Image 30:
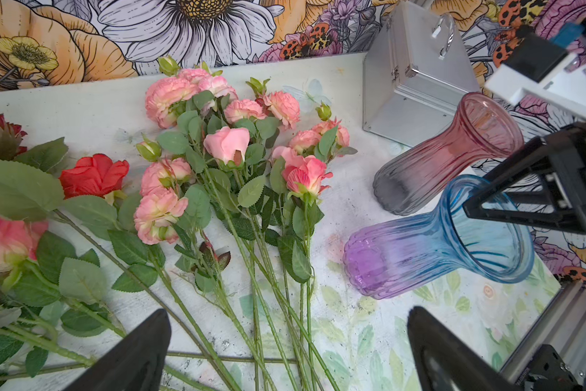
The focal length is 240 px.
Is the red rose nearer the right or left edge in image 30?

Left.

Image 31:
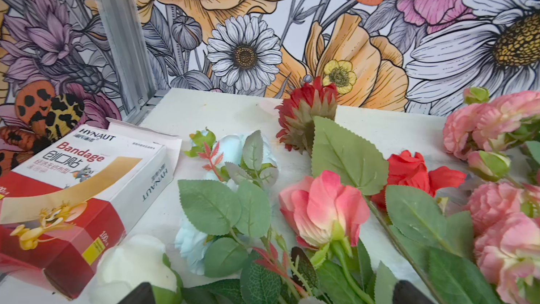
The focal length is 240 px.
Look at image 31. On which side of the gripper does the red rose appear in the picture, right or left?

Right.

